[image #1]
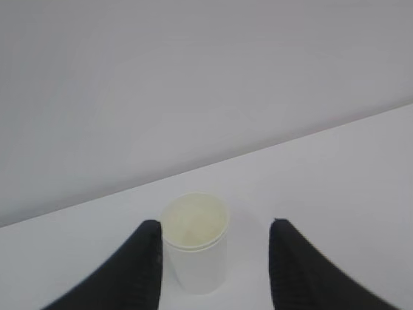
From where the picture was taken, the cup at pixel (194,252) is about 12.8in away.
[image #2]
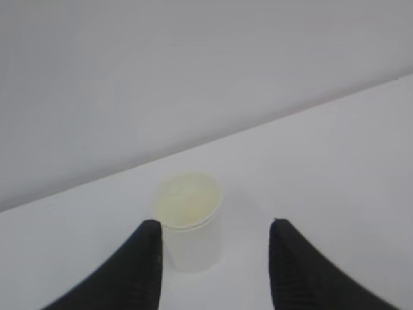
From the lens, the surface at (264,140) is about 20.9in away.
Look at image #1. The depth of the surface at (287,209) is 18.4in.
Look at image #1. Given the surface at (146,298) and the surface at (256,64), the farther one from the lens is the surface at (256,64).
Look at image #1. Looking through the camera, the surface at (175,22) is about 16.6in away.
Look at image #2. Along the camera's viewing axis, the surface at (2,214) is 18.8in out.
